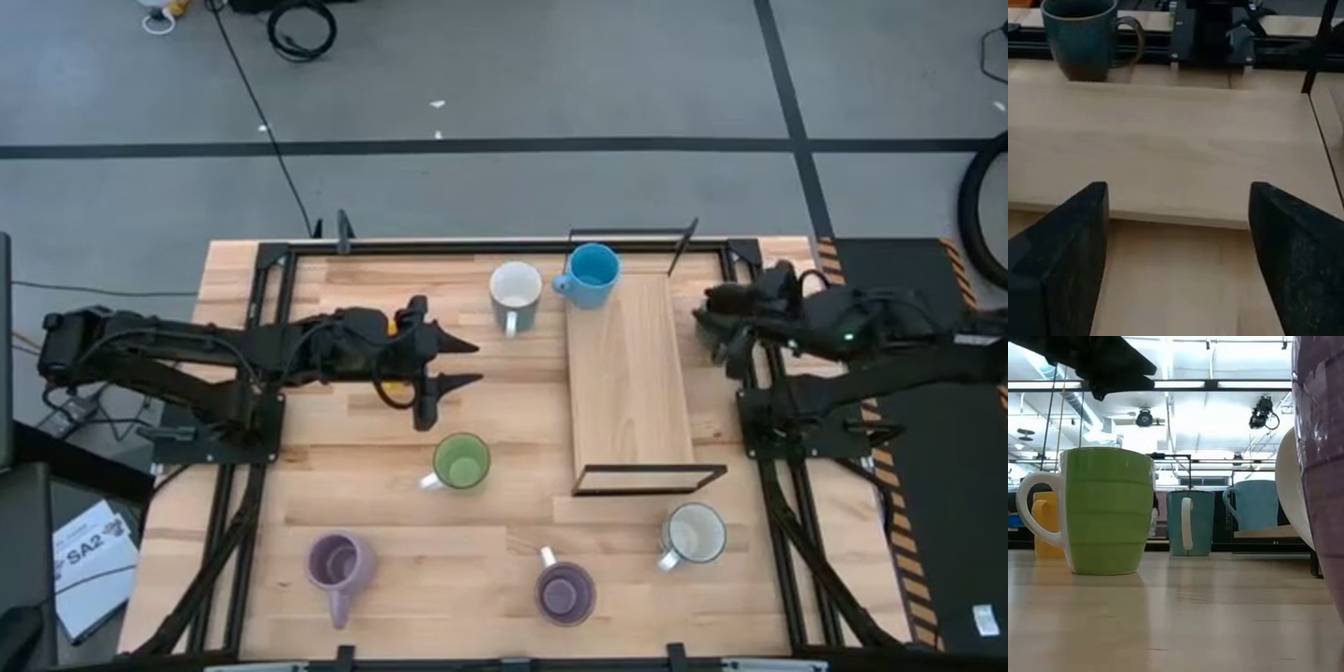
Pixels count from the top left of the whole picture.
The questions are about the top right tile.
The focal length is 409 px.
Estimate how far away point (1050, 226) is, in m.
0.078
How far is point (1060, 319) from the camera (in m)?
0.066
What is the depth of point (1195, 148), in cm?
41.4
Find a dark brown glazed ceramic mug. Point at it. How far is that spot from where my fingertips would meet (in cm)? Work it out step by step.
Where the fingertips would meet: pixel (1187, 205), depth ≈ 11.0 cm
Dark brown glazed ceramic mug: pixel (1085, 29), depth ≈ 50.7 cm
Ahead = object depth - fingertip depth = 50.7 - 11.0 = 39.7 cm
Right of the fingertips ≈ -9.0 cm
Down from the fingertips ≈ -14.9 cm
Distance = √(ahead² + right² + down²) = √(39.7² + (-9.0)² + (-14.9)²) = 43.3 cm
